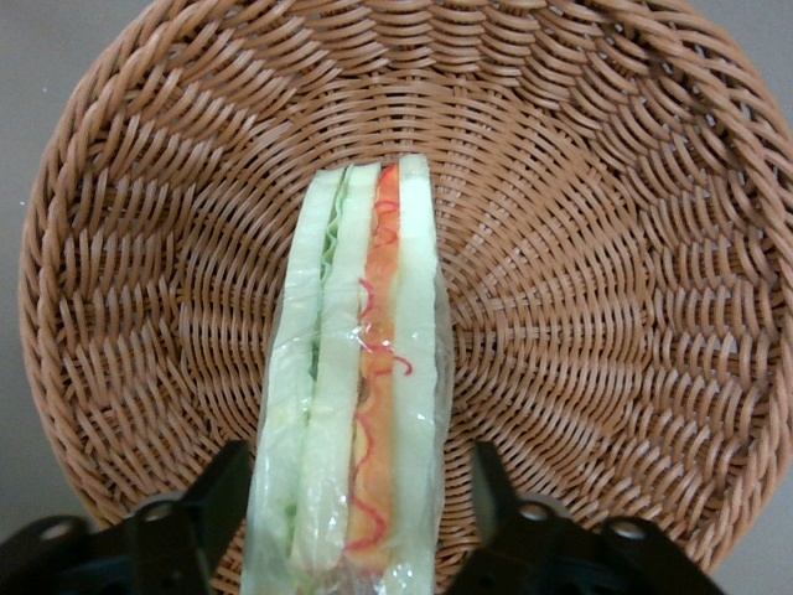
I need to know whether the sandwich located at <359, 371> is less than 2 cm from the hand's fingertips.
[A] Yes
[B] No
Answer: B
